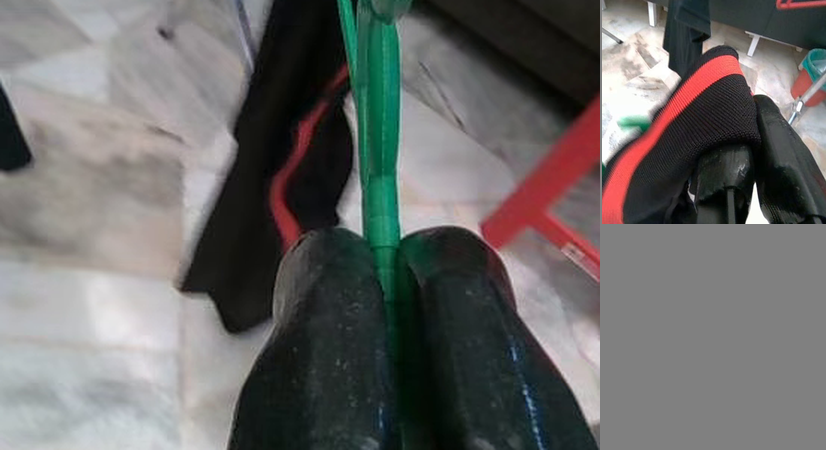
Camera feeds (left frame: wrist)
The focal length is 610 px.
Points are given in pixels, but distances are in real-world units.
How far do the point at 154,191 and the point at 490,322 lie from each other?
102.9cm

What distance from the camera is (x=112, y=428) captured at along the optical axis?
2.771 feet

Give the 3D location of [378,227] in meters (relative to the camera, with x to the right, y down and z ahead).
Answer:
(0.013, 0.000, 0.096)

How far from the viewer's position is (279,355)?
6.6 cm

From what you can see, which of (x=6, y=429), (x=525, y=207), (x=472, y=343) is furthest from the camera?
(x=525, y=207)

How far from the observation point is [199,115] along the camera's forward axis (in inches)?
45.82

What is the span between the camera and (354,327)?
6.6 cm

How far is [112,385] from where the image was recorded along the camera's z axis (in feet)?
2.871

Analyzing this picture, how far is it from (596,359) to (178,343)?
0.681 meters

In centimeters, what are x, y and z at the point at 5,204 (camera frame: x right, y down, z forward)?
(-47.4, -3.3, 100.6)

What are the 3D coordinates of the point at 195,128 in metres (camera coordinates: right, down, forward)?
(-0.193, -0.181, 1.145)

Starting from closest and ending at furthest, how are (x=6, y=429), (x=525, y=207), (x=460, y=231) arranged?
(x=460, y=231)
(x=6, y=429)
(x=525, y=207)

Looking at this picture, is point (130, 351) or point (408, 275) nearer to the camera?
point (408, 275)

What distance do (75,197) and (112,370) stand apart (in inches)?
12.18

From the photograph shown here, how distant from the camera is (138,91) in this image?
1178mm

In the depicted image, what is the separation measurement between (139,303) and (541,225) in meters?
0.656

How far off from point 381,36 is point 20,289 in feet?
3.120

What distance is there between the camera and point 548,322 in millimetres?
1010

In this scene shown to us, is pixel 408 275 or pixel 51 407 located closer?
pixel 408 275

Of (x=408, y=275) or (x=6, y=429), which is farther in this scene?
(x=6, y=429)

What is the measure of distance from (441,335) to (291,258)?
29 mm

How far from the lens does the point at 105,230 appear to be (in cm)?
100.3

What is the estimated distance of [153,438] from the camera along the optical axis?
0.843 m
